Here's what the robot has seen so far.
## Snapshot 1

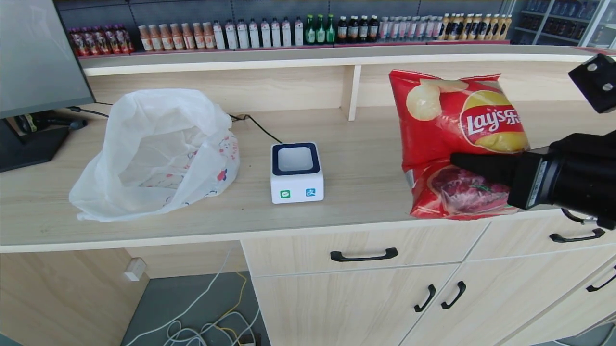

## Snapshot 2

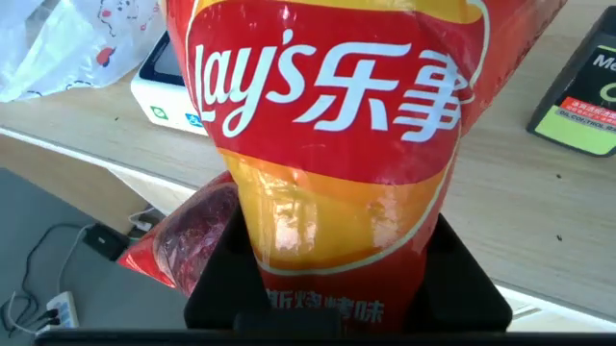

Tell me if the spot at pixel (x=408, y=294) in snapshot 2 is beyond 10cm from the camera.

no

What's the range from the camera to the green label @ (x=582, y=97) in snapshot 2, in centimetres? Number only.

23.1

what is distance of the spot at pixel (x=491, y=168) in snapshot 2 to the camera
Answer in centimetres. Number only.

27.3

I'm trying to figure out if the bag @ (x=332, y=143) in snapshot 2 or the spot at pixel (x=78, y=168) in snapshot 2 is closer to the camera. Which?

bag @ (x=332, y=143) in snapshot 2

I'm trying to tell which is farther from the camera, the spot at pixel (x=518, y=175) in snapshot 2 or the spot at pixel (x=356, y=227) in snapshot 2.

spot at pixel (x=518, y=175) in snapshot 2

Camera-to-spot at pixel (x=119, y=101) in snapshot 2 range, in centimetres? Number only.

40.0

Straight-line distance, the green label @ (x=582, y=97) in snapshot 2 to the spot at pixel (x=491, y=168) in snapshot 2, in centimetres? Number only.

7.9

